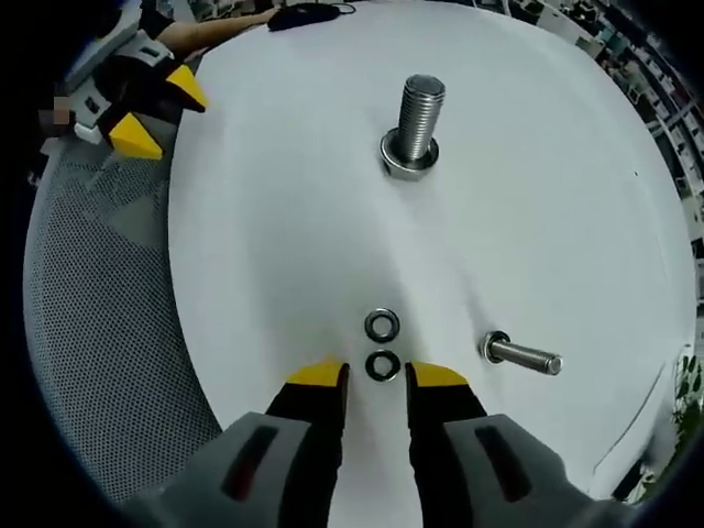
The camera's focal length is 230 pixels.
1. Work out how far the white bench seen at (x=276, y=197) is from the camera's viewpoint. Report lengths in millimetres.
145 mm
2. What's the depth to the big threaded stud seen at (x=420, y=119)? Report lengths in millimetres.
95 mm
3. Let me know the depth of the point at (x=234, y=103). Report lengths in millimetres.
169 mm
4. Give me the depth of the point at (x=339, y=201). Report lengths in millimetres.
143 mm
